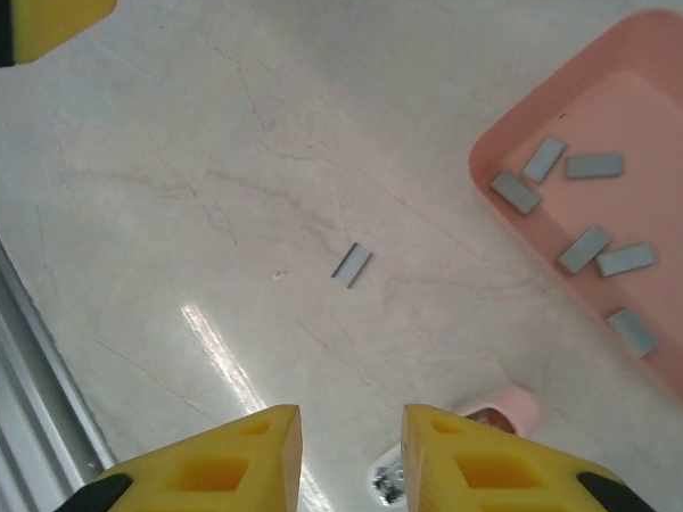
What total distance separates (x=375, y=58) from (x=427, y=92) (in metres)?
0.04

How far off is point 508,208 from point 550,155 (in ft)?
0.12

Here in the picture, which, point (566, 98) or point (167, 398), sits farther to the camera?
point (167, 398)

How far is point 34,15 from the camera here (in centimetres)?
12.5

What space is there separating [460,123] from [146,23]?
266 mm

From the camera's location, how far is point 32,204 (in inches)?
13.91

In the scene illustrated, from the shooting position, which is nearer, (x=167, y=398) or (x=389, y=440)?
(x=389, y=440)

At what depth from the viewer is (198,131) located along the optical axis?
32.7cm

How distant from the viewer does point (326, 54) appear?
1.025ft

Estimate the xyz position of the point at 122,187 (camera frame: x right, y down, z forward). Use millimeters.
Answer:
(-164, -52, 334)

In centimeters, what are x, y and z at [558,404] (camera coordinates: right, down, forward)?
(11.6, 8.0, 23.7)

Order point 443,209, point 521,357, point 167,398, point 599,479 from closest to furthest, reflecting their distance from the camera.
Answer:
point 599,479 < point 521,357 < point 443,209 < point 167,398

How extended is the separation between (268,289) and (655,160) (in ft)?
0.78

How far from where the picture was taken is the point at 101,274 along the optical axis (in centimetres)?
32.5

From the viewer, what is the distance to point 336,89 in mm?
305

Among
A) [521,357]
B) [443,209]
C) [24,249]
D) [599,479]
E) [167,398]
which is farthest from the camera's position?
[24,249]

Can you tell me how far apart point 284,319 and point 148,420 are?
115 mm

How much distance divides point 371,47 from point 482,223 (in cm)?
14.4

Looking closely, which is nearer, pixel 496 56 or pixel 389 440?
pixel 389 440

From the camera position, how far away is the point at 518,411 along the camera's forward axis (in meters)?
0.18

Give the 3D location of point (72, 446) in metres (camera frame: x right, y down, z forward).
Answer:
(-0.186, 0.132, 0.305)

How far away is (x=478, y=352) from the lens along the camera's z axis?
252mm

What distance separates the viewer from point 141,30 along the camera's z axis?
35.9cm
